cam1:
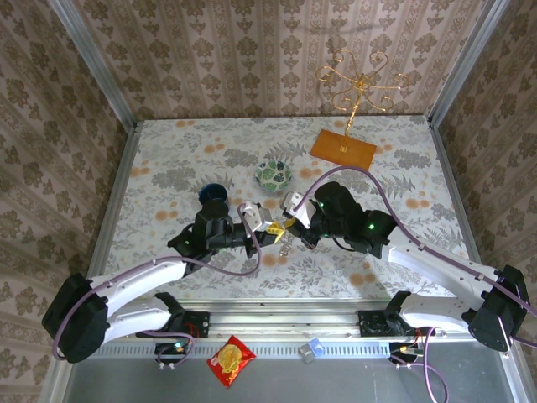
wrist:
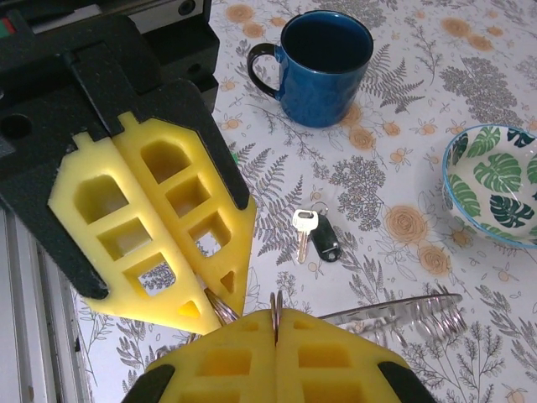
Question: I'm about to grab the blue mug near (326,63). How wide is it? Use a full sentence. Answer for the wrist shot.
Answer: The width across the blue mug near (326,63) works out to 11.0 centimeters.

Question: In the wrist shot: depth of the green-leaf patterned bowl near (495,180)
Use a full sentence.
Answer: The distance from the camera to the green-leaf patterned bowl near (495,180) is 33.2 centimeters.

